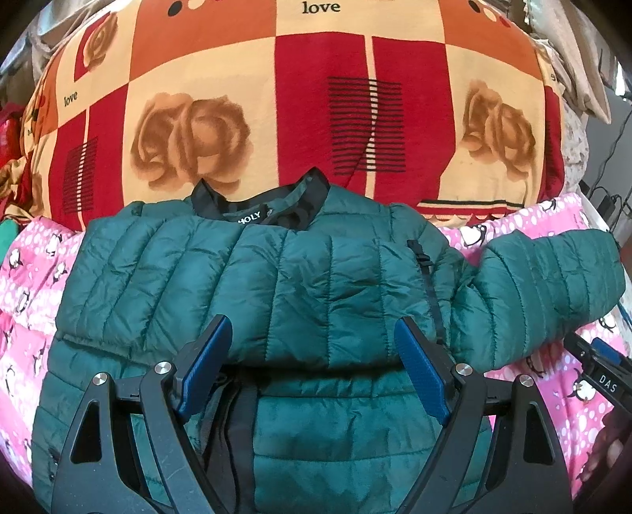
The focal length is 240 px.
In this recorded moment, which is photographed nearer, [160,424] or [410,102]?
[160,424]

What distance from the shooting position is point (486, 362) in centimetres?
16.0

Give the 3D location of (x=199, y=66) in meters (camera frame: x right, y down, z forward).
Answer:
(-0.162, -0.275, 0.238)

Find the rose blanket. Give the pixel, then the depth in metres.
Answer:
[316, 99], 0.270 metres

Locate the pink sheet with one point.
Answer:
(27, 284)

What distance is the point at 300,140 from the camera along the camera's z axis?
28.9 centimetres

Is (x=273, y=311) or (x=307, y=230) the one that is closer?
(x=273, y=311)

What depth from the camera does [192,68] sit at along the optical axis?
238 millimetres

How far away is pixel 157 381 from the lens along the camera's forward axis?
61 millimetres

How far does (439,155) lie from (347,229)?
18.9 centimetres

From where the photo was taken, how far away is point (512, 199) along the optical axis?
1.002 ft

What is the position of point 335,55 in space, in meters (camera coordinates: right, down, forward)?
(0.030, -0.275, 0.245)

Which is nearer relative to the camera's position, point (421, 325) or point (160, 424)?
point (160, 424)

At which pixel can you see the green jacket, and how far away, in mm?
[316, 277], 220 mm

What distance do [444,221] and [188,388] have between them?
1.204 feet

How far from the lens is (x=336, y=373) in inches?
6.85

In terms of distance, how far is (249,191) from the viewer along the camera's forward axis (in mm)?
308

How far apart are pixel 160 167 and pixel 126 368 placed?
27.4cm

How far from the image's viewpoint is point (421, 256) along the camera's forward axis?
0.236 meters

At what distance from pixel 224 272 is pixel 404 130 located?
0.293m
